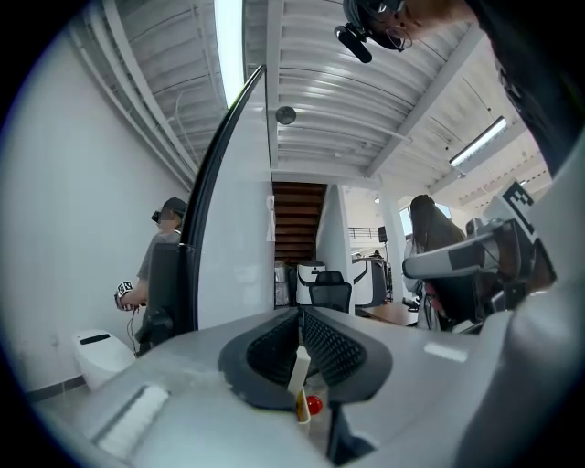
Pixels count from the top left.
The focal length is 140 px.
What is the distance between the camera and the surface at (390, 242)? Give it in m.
It's about 1.97 m away.
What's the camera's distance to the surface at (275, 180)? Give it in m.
It's roughly 2.19 m from the lens.
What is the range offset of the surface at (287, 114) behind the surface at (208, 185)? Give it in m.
Looks like 0.94 m.
